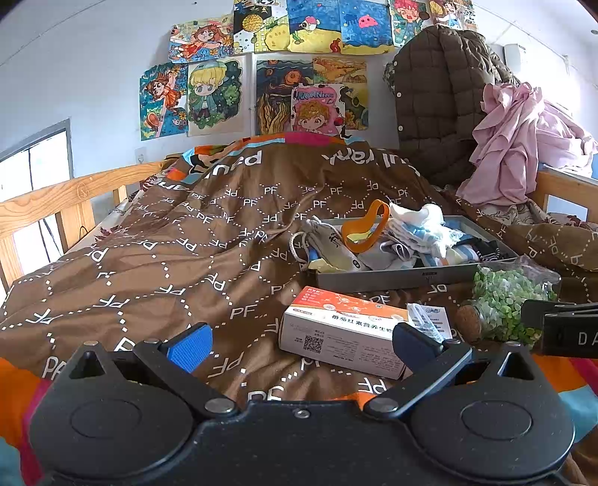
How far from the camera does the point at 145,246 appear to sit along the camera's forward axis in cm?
35.0

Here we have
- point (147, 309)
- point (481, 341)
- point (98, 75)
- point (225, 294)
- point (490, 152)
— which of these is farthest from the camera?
point (98, 75)

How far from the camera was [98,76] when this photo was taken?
3.004 ft

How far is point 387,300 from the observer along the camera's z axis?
379mm

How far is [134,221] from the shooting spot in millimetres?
521

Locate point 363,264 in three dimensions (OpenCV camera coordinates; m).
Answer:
(0.095, 0.010, 0.432)

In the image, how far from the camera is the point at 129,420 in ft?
0.15

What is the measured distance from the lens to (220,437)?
0.161 ft

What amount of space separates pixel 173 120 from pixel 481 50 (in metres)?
1.32

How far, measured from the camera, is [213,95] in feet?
3.50

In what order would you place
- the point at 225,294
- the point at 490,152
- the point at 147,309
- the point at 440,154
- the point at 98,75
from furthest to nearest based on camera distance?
the point at 98,75 > the point at 440,154 > the point at 490,152 > the point at 225,294 > the point at 147,309

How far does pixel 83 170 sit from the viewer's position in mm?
1095

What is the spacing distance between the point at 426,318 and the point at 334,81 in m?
1.19

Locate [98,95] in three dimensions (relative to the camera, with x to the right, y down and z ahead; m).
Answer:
(-1.049, -0.835, 0.958)

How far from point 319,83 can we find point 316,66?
88mm

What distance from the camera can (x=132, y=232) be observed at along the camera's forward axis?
0.48m

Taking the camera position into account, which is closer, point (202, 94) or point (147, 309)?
point (147, 309)

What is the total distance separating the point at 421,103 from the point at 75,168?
1.68m

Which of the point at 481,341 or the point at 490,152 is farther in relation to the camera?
the point at 490,152

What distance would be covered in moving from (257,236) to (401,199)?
15.24 inches

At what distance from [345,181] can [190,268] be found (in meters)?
0.51

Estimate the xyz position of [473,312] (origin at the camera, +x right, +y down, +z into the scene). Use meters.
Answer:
(0.207, 0.066, 0.288)
